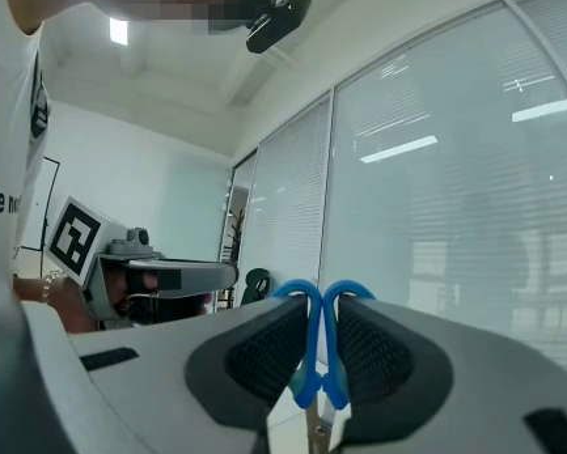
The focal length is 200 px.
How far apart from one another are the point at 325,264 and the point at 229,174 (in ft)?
6.81

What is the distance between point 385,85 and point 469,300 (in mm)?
937

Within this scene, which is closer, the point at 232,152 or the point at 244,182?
the point at 244,182

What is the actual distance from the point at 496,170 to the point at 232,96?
2.90 meters

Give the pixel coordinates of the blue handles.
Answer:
[321, 343]

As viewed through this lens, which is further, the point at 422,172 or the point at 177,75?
the point at 177,75

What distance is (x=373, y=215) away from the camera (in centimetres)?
71.5

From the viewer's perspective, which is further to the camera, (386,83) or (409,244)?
(386,83)

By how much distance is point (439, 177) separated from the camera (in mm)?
501

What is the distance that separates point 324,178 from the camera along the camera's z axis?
38.37 inches

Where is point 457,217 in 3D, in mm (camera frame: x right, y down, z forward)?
(506, -14, 447)

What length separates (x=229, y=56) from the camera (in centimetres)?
185.7

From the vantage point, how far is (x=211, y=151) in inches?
96.38

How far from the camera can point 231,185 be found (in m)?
2.58

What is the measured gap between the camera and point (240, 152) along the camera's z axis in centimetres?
234.2

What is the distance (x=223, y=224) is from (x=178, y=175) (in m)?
0.80

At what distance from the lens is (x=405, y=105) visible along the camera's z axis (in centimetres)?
61.5

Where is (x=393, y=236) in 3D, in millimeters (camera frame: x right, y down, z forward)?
(385, 40, 635)
